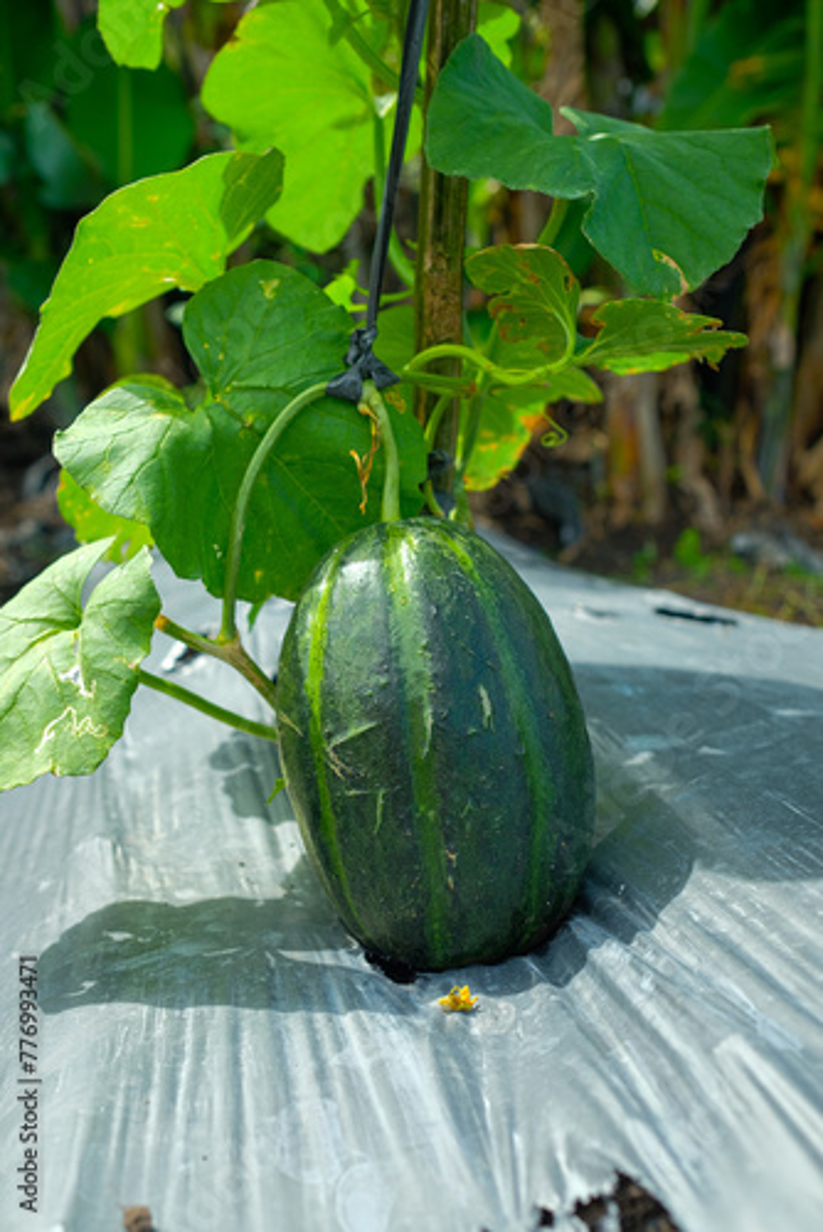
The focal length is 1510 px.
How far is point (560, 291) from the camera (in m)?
0.660
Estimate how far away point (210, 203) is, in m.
0.692
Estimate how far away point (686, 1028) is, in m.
0.568
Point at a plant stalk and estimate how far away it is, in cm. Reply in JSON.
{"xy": [247, 498], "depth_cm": 67.8}
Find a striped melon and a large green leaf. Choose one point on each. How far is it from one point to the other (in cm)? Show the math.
Striped melon: at (434, 745), depth ≈ 62.7 cm
Large green leaf: at (227, 429), depth ≈ 68.7 cm
Offset across the image ≈ 16.7 cm
Depth offset = 68.7 - 62.7 = 6.0 cm
Straight-line distance = sqrt(offset across the image^2 + depth offset^2) = sqrt(16.7^2 + 6.0^2) = 17.7 cm
